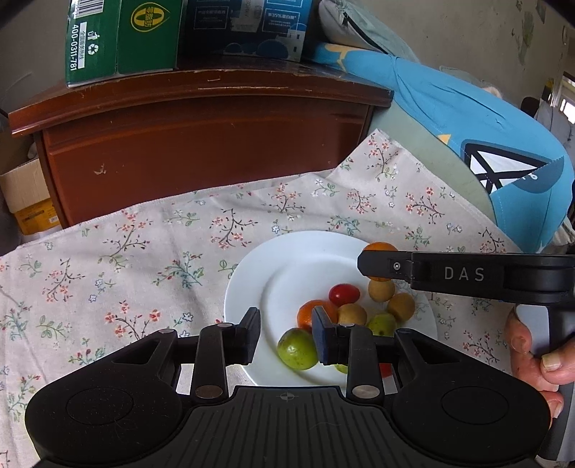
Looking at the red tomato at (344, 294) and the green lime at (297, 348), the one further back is the red tomato.
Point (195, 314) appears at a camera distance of 219 millimetres.
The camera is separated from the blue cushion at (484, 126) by 236 millimetres.
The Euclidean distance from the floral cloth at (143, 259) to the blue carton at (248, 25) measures 446 millimetres.
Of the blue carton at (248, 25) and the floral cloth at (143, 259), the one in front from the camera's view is the floral cloth.
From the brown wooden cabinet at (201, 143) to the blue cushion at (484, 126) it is 343 millimetres.
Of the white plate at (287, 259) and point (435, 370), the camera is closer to point (435, 370).
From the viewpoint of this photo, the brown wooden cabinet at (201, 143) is 281 millimetres away.
